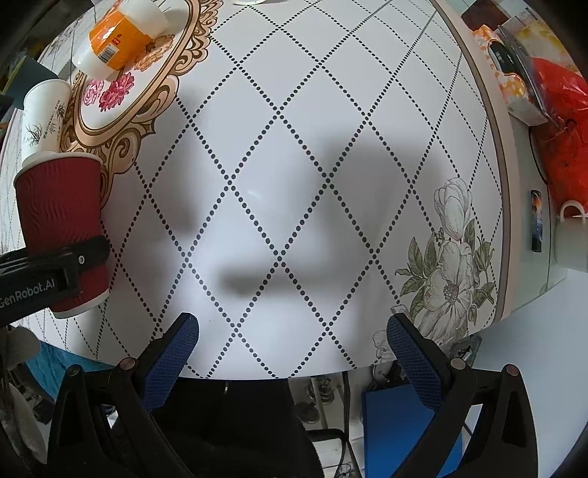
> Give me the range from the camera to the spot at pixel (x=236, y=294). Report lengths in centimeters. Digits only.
18.1
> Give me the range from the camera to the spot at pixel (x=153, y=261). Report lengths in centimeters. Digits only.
17.5
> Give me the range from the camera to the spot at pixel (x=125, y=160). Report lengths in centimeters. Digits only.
16.5
